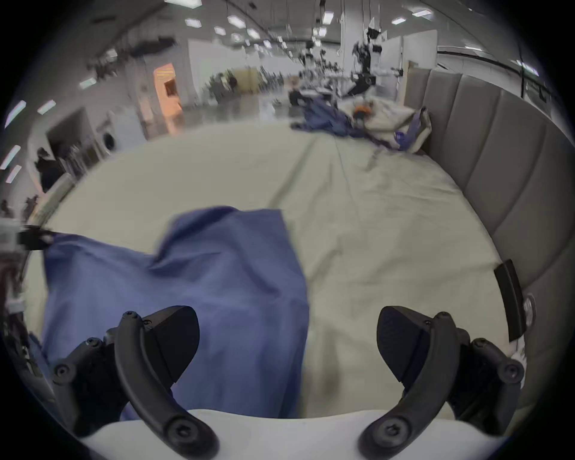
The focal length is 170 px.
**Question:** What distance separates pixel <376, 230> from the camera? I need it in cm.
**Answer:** approx. 21.3 centimetres

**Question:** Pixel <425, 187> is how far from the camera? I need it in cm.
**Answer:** approx. 28.5 centimetres

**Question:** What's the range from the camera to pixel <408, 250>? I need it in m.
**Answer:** approx. 0.189 metres

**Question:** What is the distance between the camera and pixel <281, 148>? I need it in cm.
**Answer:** approx. 38.8 centimetres

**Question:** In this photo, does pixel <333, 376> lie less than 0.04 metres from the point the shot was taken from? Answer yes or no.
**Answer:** no

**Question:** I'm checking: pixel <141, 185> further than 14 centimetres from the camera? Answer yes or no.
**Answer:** yes

